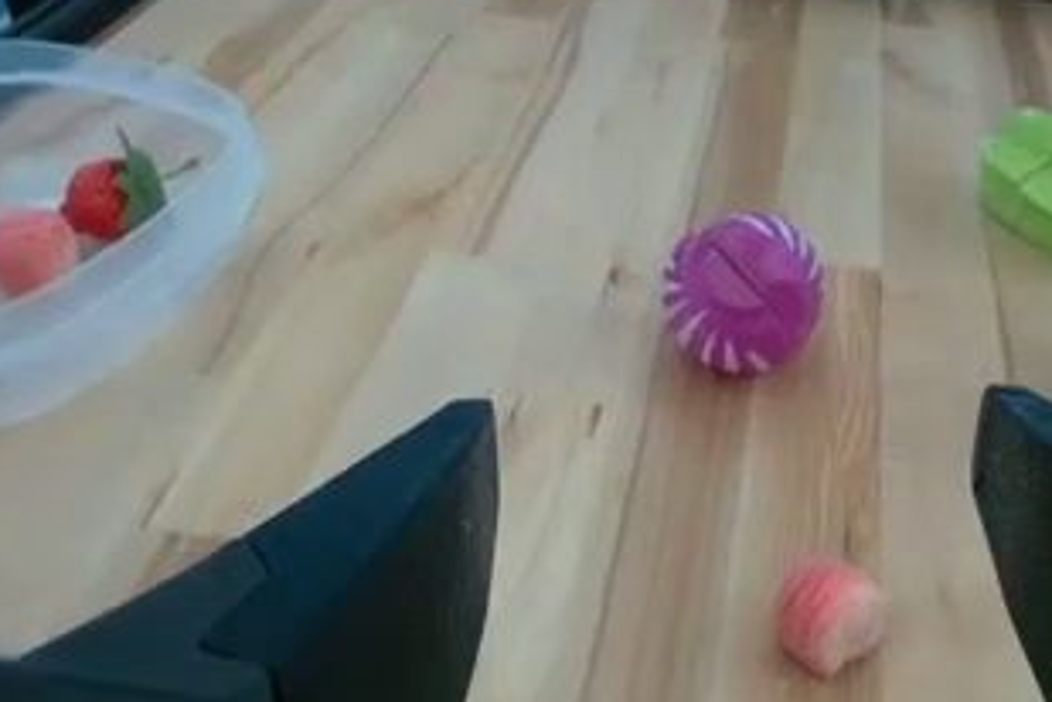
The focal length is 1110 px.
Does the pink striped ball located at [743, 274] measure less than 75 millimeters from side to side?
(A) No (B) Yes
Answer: (B)
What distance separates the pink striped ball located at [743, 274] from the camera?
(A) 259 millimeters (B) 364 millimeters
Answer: (B)
